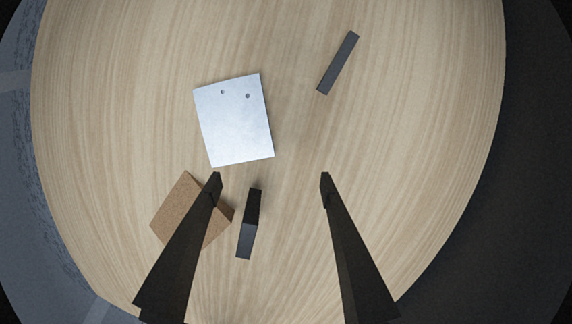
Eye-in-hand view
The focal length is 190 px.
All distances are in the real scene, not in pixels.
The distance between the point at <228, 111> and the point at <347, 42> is 14.3 cm.
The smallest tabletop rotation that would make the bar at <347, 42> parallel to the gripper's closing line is 62°.
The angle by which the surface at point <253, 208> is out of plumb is 0°.
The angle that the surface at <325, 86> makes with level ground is 0°.
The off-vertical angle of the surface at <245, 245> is 90°.
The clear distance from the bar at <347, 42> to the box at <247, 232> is 12.9 cm.
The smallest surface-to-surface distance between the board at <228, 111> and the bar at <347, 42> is 5.4 cm.
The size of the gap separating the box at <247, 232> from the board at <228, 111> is 3.4 cm.
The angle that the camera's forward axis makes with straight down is 20°.
